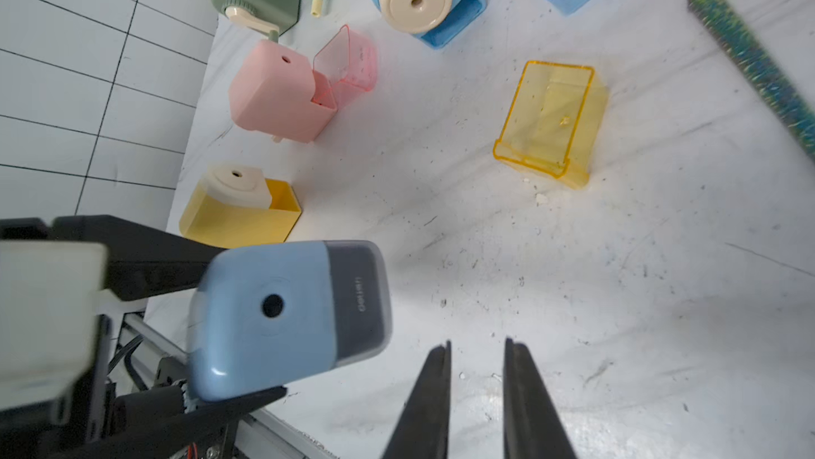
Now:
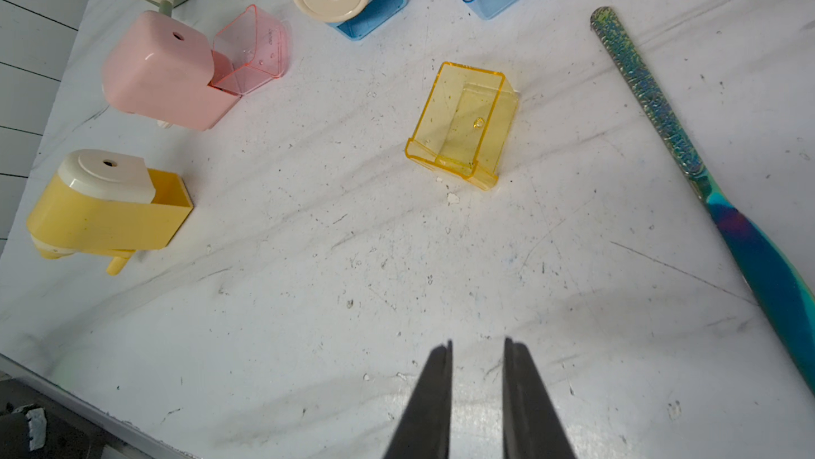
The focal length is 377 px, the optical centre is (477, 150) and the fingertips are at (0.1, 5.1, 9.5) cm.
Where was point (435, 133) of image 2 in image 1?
[520, 134]
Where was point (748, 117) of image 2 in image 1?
out of view
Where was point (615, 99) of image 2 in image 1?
[722, 85]
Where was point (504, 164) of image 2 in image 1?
[595, 161]
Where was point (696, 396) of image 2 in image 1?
out of view
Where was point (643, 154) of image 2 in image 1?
[762, 144]
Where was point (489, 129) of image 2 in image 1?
[579, 126]
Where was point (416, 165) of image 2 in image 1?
[504, 166]
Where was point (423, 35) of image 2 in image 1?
[504, 37]
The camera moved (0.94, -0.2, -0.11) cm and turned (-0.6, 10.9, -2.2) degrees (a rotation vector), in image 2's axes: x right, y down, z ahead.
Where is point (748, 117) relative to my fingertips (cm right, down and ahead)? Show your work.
Match in image 1: out of view, so can't triangulate
Estimated depth ≈ 18.5 cm
Right of the camera = (x - centre x) · depth / focal length = (748 - 477) · 18.5 / 377 = 13.3 cm
Down from the camera = (y - centre y) · depth / focal length = (117 - 150) · 18.5 / 377 = -1.6 cm
Offset = (right, down, depth) - fingertips = (13.3, -1.6, 18.5) - (0.1, 5.1, 9.5) = (13.2, -6.7, 9.0) cm
Between the fingers? no
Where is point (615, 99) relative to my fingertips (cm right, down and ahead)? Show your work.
Match in image 1: (722, 85)
Lens distortion: small
Without the rotation = (722, 85) rotated by (0.6, -10.9, 2.2) degrees = (633, 95)
Shift in x = 633 - 615 = 18 px
Pixels from centre = 633 - 477 = 156 px
Depth = (focal length · move right - pixels from centre · move ahead) / shift = (377 · 0.94 - 156 · (-0.11)) / 18 = (354.38 - (-17.16)) / 18 = 371.54 / 18 = 20.6 cm
Right of the camera ≈ 7.5 cm
Down from the camera ≈ -2.6 cm
Offset = (right, down, depth) - fingertips = (7.5, -2.6, 20.6) - (0.1, 5.1, 9.5) = (7.4, -7.7, 11.1) cm
Between the fingers? no
